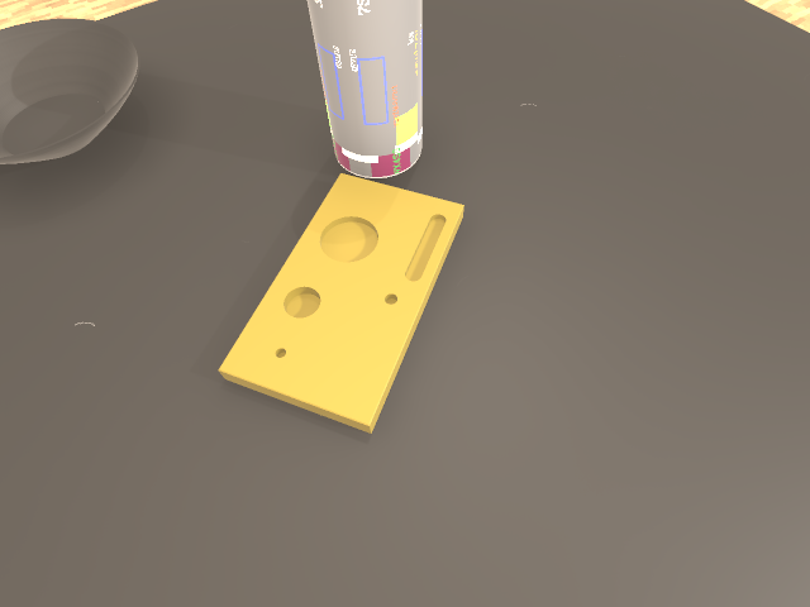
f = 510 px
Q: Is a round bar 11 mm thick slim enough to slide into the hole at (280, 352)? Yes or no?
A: no
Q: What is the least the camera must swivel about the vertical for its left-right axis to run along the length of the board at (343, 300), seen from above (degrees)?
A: 69 deg
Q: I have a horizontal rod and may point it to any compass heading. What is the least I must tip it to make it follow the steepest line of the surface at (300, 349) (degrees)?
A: 0 deg
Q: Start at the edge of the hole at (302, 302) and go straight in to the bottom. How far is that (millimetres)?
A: 6 mm
